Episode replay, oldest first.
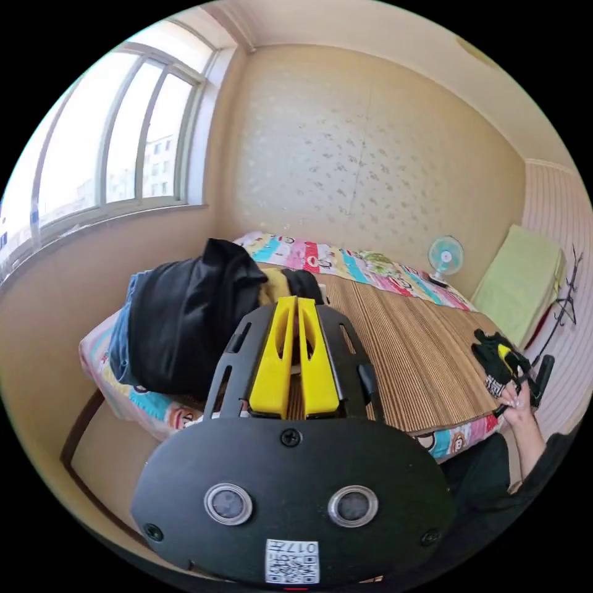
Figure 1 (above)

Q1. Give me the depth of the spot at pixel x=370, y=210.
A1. 1.50 m.

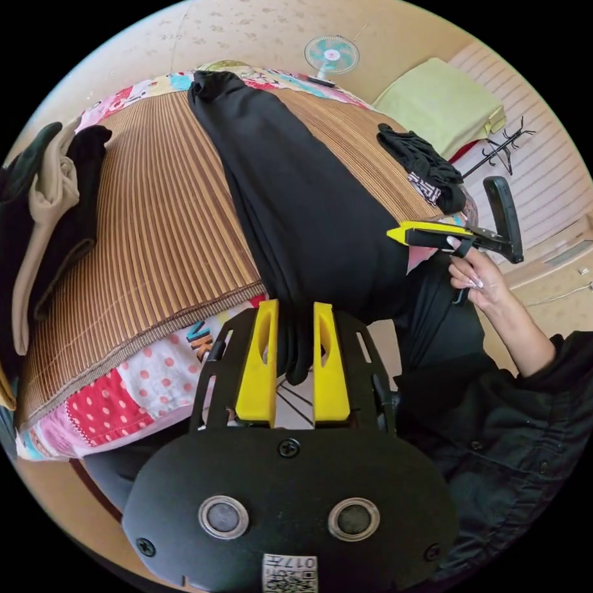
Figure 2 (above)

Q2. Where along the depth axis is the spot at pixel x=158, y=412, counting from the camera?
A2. 0.15 m.

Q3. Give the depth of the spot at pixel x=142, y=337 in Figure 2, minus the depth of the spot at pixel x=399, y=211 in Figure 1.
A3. -1.29 m.

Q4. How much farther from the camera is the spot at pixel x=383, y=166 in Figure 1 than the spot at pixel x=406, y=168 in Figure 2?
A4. 0.77 m.

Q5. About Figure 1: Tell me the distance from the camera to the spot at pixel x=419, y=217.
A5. 1.41 m.

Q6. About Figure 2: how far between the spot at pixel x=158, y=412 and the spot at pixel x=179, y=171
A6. 0.34 m.

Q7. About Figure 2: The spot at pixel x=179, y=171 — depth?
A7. 0.21 m.

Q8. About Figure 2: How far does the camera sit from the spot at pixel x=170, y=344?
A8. 0.16 m.

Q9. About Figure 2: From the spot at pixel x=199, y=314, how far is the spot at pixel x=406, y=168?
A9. 0.72 m.

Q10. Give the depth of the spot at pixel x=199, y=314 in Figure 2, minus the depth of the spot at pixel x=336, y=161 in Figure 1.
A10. -1.11 m.

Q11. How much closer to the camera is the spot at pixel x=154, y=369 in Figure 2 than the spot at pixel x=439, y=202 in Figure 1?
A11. 1.13 m.

